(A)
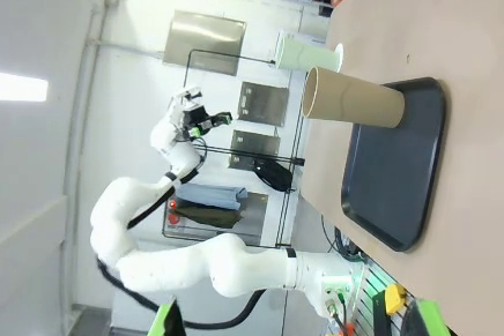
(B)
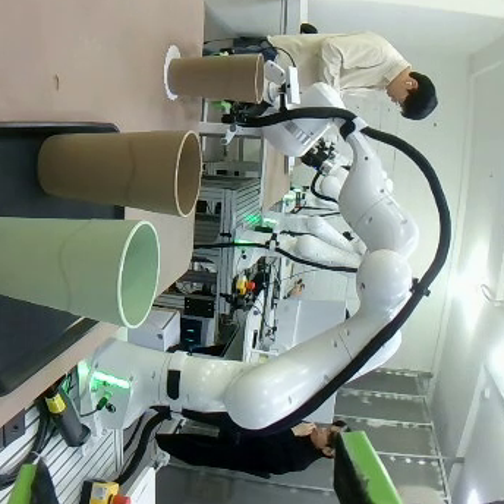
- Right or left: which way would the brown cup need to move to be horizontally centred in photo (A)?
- Left
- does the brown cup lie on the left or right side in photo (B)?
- Left
